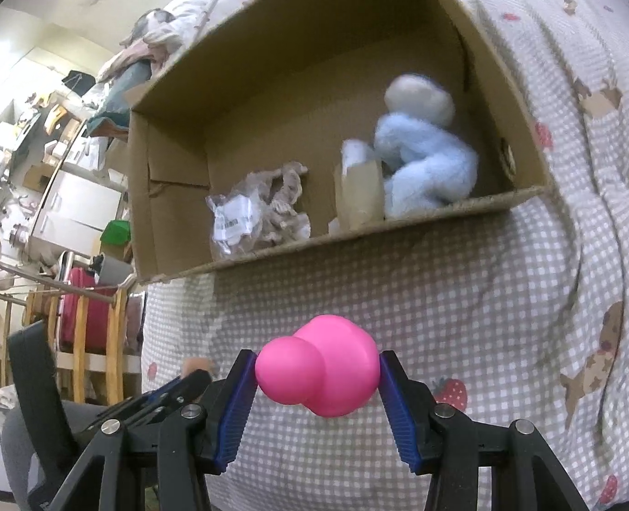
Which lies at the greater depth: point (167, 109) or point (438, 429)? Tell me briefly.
Point (167, 109), I'd say.
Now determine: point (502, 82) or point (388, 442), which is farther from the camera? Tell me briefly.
Point (388, 442) sits farther back.
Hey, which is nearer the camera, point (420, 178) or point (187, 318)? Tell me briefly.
Point (420, 178) is nearer.
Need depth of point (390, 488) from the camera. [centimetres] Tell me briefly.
That's 12.4 cm.
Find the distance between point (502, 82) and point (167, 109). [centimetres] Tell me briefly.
Close to 28.7 cm.
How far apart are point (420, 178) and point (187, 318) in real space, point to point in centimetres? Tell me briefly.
Just about 25.6 cm.
